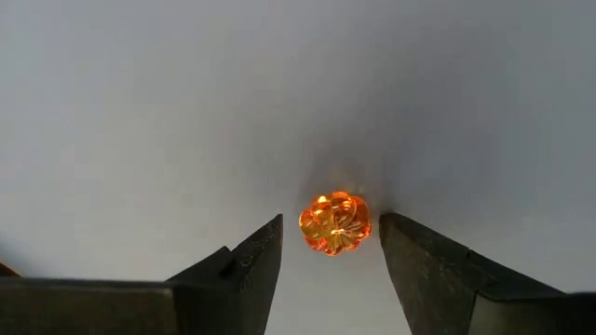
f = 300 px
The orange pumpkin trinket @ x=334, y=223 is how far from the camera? Roughly 0.103 metres from the viewpoint.
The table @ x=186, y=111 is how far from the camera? Roughly 0.113 metres from the viewpoint.
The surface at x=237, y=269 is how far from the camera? Roughly 0.063 metres from the viewpoint.
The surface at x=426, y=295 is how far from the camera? Roughly 0.074 metres from the viewpoint.
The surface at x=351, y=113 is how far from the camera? Roughly 0.099 metres from the viewpoint.
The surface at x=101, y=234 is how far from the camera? Roughly 0.149 metres from the viewpoint.
